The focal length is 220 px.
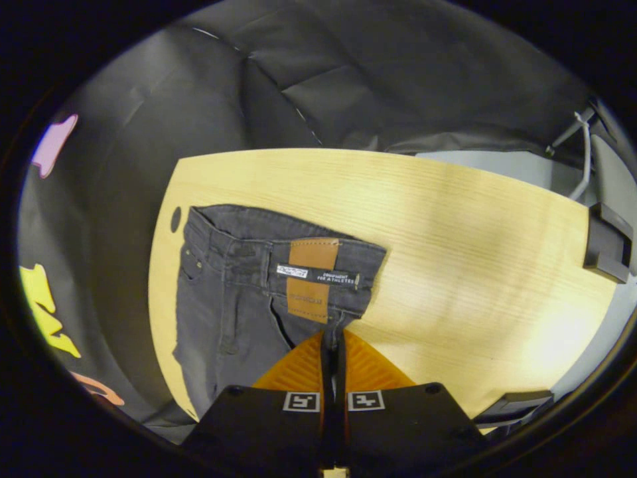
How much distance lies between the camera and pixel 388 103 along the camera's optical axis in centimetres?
55.1

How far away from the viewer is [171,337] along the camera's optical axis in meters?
0.36

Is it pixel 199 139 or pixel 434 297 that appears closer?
pixel 434 297

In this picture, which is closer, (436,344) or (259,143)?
(436,344)

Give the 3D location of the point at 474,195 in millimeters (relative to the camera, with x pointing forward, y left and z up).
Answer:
(128, -119, 40)

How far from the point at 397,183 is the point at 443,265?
83 millimetres

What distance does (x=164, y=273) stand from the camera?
1.237ft

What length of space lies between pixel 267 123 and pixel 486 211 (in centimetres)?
66.0

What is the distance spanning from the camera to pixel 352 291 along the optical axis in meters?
0.16

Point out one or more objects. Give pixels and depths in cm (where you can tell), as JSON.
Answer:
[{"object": "jeans", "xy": [277, 265], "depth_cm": 19.2}, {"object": "dark boxy bracket", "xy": [605, 241]}]

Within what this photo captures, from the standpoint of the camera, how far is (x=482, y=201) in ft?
0.41

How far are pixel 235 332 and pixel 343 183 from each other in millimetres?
215

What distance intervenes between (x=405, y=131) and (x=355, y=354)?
86.3cm

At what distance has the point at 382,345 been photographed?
0.480 ft

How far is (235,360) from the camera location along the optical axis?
20.0 centimetres

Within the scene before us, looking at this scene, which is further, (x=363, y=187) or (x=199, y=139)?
(x=199, y=139)

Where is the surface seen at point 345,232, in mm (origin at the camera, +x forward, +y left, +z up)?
(176, -22, 6)

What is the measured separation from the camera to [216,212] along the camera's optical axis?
256 millimetres
